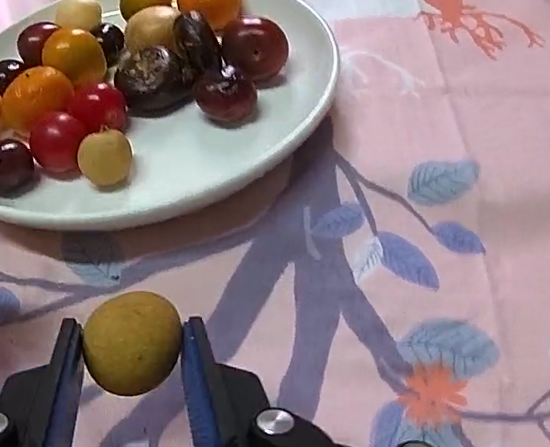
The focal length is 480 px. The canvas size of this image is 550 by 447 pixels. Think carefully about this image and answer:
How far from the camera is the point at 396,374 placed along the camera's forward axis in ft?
0.572

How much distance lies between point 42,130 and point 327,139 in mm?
153

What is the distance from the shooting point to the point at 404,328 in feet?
0.613

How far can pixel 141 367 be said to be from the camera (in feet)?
0.353

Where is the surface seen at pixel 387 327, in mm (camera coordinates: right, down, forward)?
(48, 41, 188)

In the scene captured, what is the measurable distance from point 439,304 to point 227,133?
142 millimetres

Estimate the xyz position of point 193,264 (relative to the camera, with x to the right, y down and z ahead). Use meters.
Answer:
(-0.036, 0.018, 0.209)

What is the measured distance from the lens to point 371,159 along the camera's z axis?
0.246 m

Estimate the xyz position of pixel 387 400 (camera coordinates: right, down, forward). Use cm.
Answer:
(4.5, 6.5, 16.7)

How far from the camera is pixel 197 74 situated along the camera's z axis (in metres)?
0.270

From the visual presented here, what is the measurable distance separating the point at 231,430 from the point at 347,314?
0.118m

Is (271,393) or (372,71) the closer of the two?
(271,393)

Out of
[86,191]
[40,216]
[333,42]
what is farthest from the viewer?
[333,42]

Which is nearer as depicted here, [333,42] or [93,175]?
[93,175]

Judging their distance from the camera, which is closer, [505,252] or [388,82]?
[505,252]

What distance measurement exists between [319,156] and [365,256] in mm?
64

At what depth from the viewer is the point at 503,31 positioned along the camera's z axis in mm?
323

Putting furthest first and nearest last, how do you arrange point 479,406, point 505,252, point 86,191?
point 86,191
point 505,252
point 479,406

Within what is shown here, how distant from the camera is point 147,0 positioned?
12.08 inches

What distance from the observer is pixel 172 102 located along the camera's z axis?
0.264 m

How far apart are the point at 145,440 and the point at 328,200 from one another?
0.135 m

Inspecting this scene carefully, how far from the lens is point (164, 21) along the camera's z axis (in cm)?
28.7

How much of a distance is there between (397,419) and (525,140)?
0.176 m
